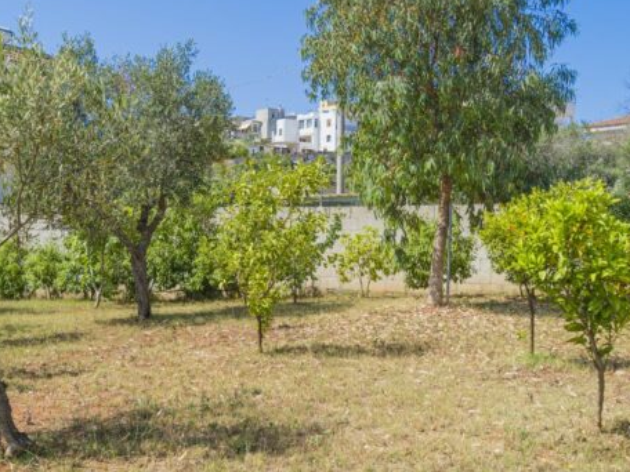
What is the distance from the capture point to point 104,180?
10098 millimetres

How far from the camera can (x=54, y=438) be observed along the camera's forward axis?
22.6 ft

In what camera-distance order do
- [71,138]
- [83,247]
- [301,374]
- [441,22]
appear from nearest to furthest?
1. [71,138]
2. [301,374]
3. [441,22]
4. [83,247]

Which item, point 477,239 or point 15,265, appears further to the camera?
point 15,265

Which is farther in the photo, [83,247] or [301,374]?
[83,247]

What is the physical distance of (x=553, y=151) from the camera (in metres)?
42.8

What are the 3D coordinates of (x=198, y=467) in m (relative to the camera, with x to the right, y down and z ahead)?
(-0.93, 1.83, 6.10)

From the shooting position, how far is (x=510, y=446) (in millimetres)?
6620

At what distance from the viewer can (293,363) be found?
10587mm

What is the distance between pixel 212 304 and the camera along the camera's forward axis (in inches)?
752

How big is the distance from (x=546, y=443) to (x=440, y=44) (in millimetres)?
9298

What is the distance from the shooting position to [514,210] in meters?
10.5

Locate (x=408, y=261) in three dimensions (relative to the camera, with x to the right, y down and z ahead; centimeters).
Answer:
(214, 60, 1841)

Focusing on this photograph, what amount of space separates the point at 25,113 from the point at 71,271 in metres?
14.6

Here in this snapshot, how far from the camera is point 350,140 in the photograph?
16.3 metres

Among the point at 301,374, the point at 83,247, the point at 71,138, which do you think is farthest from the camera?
the point at 83,247

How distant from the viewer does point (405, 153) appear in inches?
582

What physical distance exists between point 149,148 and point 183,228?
5.20m

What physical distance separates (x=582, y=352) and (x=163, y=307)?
10.9 meters

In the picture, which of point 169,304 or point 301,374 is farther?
point 169,304

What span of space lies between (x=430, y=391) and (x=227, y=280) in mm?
10761

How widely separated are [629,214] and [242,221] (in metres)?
8.64

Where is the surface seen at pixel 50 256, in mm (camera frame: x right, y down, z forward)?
(-7602, 572, 21884)
